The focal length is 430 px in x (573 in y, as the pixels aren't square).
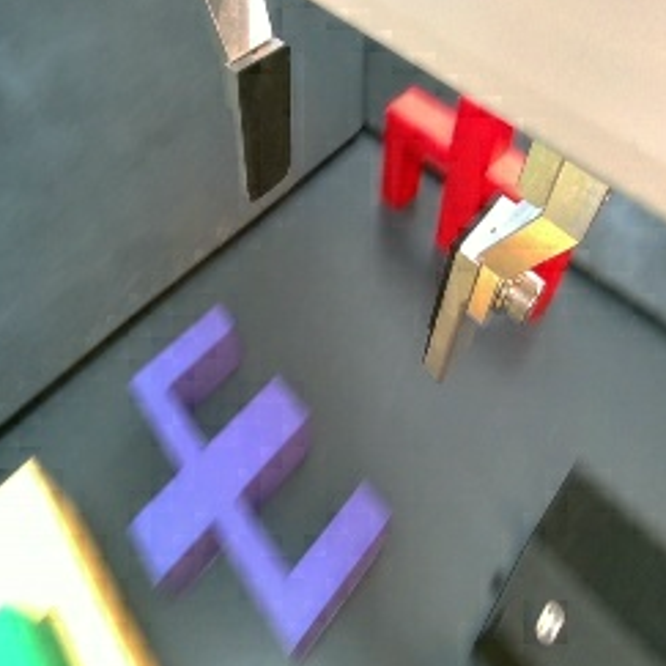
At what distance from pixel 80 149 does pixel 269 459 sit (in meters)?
0.215

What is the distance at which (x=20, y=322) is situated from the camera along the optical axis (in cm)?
27.8

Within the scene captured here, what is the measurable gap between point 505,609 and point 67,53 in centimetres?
37.8

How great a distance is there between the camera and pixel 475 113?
0.287 m

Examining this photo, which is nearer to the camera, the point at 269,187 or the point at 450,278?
the point at 450,278

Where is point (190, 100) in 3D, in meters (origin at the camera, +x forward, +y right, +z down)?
(0.337, -0.113, -0.139)

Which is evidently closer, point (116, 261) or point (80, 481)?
point (80, 481)

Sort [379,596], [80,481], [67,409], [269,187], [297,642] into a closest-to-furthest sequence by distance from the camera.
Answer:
[269,187] → [297,642] → [379,596] → [80,481] → [67,409]

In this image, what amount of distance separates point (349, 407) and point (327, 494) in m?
0.049

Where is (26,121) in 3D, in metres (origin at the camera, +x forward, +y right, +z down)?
(0.276, -0.203, -0.105)

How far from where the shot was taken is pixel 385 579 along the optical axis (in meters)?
0.237

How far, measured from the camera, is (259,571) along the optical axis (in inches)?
8.24

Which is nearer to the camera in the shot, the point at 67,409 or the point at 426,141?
the point at 67,409

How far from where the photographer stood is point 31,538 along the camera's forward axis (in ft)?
0.629

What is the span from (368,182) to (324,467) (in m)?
0.221

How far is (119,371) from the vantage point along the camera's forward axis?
30.4 centimetres

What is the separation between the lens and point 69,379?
0.985 ft

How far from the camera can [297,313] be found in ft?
1.081

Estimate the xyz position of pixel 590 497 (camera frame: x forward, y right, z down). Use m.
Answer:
(0.225, 0.134, 0.064)

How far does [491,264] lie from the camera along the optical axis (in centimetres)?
9.9

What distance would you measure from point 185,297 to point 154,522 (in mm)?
153

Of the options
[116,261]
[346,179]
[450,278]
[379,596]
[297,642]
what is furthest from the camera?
[346,179]

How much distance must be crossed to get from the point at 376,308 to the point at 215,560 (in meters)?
0.176
